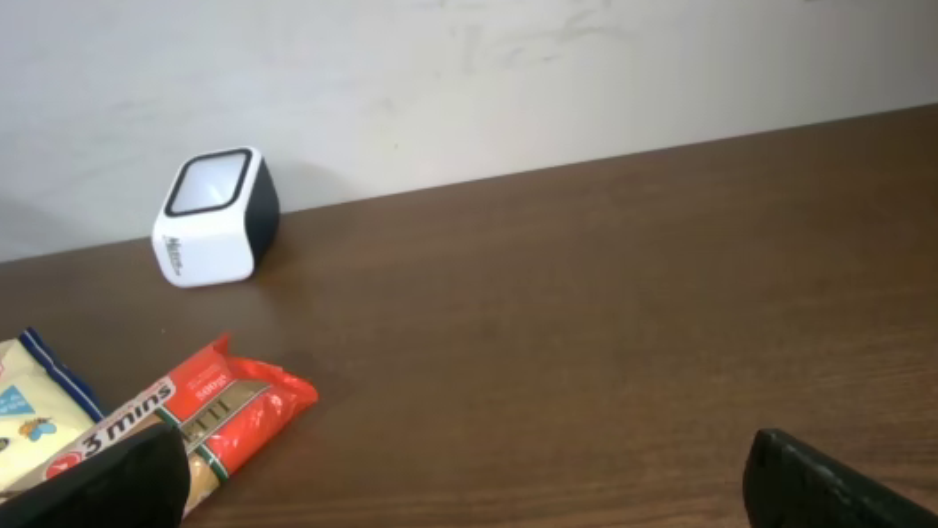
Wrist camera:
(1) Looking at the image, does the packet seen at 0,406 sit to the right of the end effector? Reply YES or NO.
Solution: NO
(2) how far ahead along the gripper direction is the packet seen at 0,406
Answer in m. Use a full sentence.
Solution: Projected onto the approach axis, the distance from the fingertips to the packet seen at 0,406 comes to 0.217 meters.
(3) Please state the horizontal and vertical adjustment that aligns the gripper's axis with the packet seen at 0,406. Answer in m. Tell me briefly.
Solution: Go 0.299 meters left and 0.176 meters down.
